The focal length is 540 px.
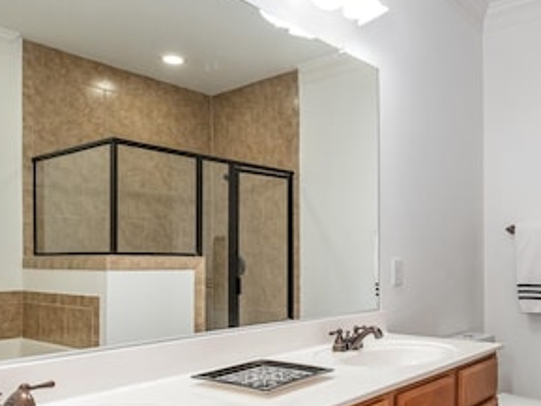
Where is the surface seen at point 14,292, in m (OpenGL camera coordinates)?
(-0.56, -0.21, -1.32)

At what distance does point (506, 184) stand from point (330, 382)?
203cm

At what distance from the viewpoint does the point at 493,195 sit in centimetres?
297

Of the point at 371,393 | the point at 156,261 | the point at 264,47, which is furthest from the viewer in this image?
the point at 264,47

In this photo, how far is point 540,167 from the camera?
2791 mm

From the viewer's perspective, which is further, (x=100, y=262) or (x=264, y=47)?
(x=264, y=47)

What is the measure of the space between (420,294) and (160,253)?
137 cm

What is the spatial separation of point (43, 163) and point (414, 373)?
107cm

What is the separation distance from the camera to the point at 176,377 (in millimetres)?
1507

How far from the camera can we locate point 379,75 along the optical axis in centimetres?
230

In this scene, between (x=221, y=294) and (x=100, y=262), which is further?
(x=221, y=294)

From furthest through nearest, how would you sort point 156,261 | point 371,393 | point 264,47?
point 264,47 → point 156,261 → point 371,393

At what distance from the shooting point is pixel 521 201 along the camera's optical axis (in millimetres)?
2848

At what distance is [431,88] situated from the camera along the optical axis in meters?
2.64

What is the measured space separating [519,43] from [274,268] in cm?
206

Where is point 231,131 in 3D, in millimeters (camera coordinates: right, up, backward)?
(-110, 218, -1794)

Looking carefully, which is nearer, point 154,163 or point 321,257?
point 154,163

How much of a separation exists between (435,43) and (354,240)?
46.4 inches

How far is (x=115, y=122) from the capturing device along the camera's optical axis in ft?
5.05

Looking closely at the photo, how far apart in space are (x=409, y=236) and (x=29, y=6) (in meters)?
1.65

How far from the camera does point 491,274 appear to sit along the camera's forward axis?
9.65 ft

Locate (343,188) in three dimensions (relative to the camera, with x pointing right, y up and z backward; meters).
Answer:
(0.30, 0.06, -2.15)

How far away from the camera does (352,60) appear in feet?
7.18
